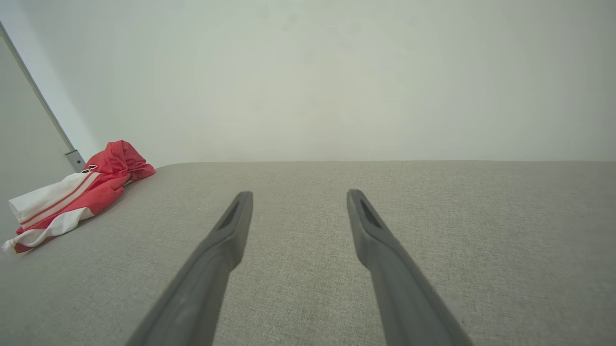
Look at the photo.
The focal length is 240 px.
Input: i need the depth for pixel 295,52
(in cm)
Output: 51.9 centimeters.
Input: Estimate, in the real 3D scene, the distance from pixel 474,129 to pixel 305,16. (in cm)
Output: 42.0 centimeters.
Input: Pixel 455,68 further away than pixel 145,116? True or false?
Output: False.
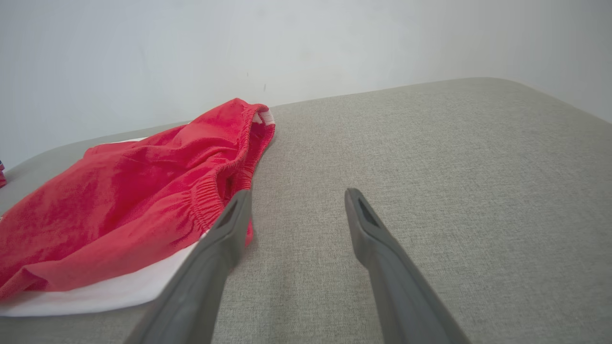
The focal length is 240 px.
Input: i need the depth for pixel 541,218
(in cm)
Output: 16.1 centimeters.
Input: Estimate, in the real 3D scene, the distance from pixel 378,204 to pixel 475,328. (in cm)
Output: 10.0 centimeters.
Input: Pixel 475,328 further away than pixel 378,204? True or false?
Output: False.
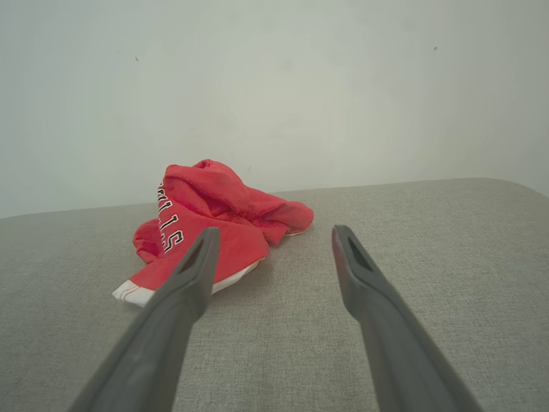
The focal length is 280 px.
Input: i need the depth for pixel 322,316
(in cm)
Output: 21.9 centimeters.
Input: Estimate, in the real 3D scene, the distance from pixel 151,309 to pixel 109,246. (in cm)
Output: 34.0 centimeters.
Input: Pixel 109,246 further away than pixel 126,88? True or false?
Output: False.
